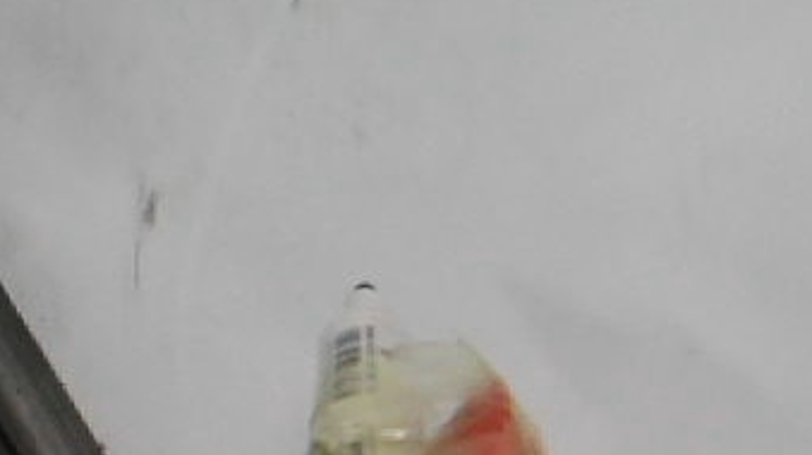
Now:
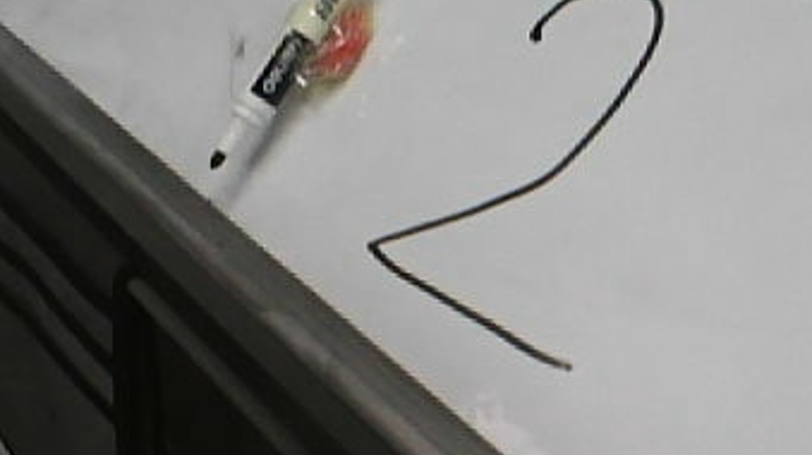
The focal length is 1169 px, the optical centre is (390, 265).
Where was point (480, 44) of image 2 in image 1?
[475, 311]
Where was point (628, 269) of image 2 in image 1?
out of view
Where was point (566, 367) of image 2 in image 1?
out of view
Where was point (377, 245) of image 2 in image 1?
out of view
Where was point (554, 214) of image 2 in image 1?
out of view
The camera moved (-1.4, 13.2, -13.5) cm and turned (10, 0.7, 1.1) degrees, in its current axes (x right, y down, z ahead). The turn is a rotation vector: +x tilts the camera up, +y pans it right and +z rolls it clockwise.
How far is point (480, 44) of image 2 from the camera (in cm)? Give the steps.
Match in image 1: (475, 311)
Lens distortion: small
Corrected for the turn = (475, 311) rotated by (-10, -0.7, -1.1) degrees = (465, 517)
Parallax in y = 517 − 44 = 473 px
Pixels from centre = 517 − 265 = 252 px
Depth = (focal length × move down − pixels from centre × move ahead) ÷ parallax = (1169 × 13.2 − 252 × (-13.5)) ÷ 473 = (15430.8 − (-3402)) ÷ 473 = 18832.8 ÷ 473 = 39.8 cm
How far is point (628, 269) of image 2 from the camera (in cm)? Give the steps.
Match in image 1: out of view, so can't triangulate
Depth ≈ 32.9 cm
